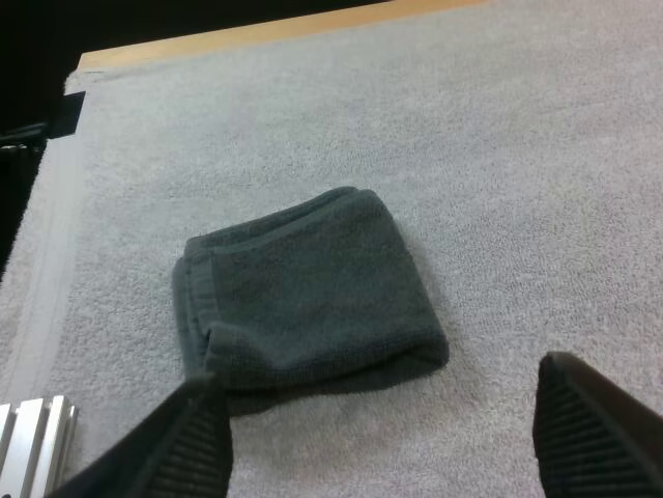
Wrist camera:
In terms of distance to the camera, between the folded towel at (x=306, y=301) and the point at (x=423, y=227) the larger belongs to the point at (x=423, y=227).
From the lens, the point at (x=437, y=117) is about 545 mm away.
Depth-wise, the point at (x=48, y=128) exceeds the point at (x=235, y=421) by 243 mm.
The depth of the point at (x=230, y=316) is 391 mm.
